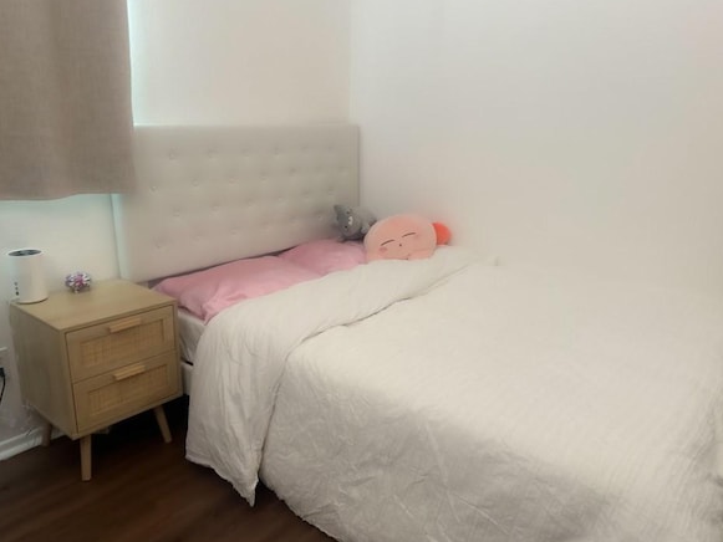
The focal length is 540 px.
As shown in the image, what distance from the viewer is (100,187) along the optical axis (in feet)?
6.06

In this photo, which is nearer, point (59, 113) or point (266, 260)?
point (59, 113)

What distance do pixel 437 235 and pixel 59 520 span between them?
1943mm

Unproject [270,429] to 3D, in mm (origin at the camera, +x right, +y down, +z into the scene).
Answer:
(-286, 499, 1684)

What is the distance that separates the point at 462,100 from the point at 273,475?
1856 mm

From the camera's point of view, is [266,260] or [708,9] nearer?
[708,9]

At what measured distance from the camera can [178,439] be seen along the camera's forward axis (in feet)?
6.77

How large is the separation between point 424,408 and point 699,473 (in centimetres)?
60

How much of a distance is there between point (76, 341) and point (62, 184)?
1.74 feet

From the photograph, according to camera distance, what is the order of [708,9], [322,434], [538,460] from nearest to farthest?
[538,460] < [322,434] < [708,9]

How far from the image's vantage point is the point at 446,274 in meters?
2.35

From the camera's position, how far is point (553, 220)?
241 centimetres

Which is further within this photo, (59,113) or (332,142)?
(332,142)

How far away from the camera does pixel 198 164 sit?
7.19 feet

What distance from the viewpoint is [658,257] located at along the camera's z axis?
7.17ft

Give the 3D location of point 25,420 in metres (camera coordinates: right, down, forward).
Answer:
(-1.24, 0.56, 1.96)

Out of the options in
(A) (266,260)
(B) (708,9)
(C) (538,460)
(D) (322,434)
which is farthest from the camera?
(A) (266,260)

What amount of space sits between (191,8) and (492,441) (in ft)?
6.44

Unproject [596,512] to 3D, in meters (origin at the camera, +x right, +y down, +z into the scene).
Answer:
(0.47, 0.49, 1.10)

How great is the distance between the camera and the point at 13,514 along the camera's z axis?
1.66 meters

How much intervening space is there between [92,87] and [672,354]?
2018 millimetres

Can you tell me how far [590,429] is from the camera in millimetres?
1234

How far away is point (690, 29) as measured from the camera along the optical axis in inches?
77.5
